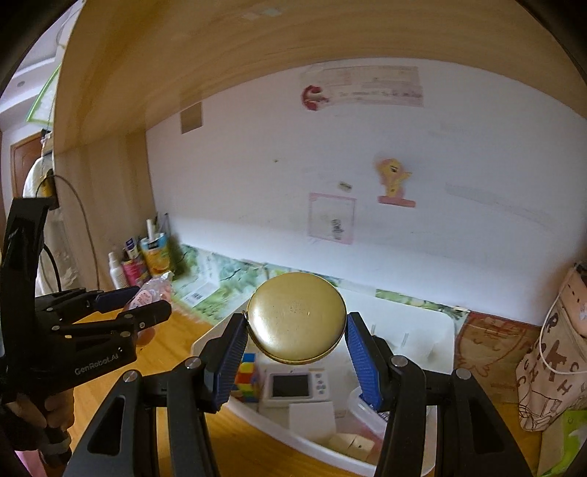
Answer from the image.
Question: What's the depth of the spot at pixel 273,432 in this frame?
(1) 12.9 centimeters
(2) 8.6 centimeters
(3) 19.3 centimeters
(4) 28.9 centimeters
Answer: 3

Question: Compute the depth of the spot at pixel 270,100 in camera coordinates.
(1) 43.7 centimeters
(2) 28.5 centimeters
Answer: 2

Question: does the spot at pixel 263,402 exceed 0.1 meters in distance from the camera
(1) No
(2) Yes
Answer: 2

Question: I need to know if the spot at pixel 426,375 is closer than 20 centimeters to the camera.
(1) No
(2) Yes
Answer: 2

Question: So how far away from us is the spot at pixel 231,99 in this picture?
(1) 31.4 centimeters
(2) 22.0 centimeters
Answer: 1

